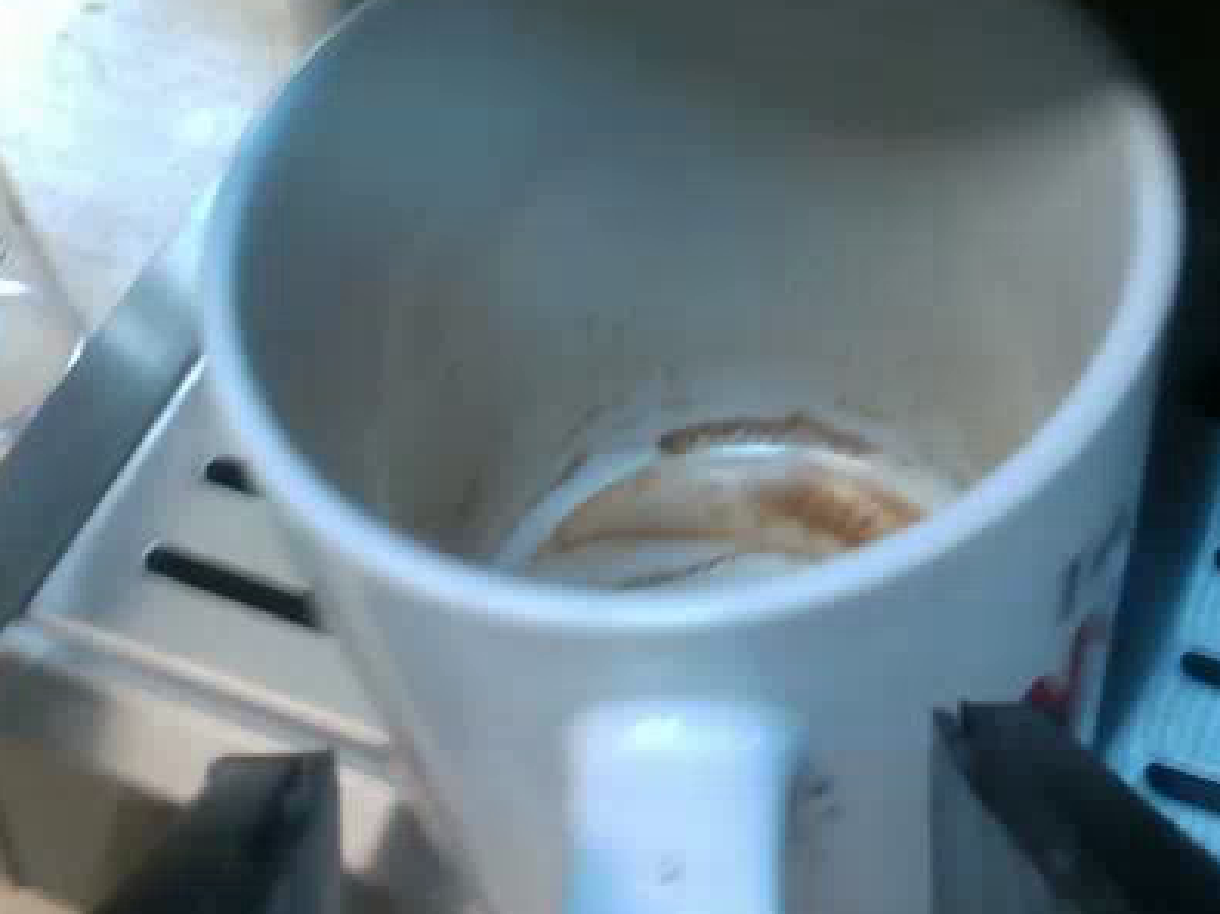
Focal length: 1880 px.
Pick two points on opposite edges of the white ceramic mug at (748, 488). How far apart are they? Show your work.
Real size: about 7.4 cm
Edges: (359, 667), (1170, 295)
Size in pixels = sqrt((1170 - 359)^2 + (667 - 295)^2) = 892 px
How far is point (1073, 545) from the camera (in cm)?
15.3
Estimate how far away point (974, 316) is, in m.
0.20
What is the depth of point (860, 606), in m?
0.14
